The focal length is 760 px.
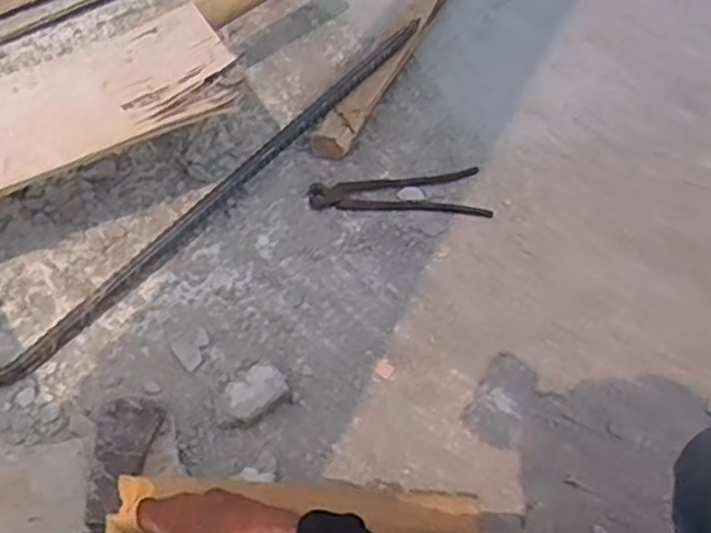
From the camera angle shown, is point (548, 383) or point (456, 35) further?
point (456, 35)

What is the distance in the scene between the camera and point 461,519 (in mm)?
640

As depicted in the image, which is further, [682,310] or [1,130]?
[682,310]

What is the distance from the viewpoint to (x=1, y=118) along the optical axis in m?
0.77

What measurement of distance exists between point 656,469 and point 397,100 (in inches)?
21.60

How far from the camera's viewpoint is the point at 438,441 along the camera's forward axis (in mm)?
735

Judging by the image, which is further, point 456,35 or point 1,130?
point 456,35

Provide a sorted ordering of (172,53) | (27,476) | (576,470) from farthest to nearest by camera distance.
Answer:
(172,53), (576,470), (27,476)

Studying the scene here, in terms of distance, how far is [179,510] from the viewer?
48.0 centimetres

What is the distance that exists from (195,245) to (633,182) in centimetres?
53.9

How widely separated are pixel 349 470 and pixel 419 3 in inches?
25.87

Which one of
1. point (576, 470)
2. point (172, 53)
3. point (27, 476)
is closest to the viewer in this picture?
point (27, 476)

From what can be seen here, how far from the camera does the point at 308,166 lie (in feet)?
3.09

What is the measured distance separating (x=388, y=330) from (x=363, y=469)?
0.15 metres

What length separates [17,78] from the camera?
0.81 m

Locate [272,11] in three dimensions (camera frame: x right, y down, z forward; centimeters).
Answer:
(-12.2, -37.3, 111.5)

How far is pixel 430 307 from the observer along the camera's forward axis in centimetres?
82.1

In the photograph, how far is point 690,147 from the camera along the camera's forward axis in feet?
3.31

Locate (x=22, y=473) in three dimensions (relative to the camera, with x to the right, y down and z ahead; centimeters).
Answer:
(-28.9, 17.9, 65.4)

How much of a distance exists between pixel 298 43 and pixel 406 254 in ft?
1.27

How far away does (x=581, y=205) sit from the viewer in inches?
36.32

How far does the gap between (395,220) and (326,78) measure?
0.25 meters

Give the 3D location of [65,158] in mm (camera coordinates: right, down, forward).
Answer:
(-283, -105, 735)
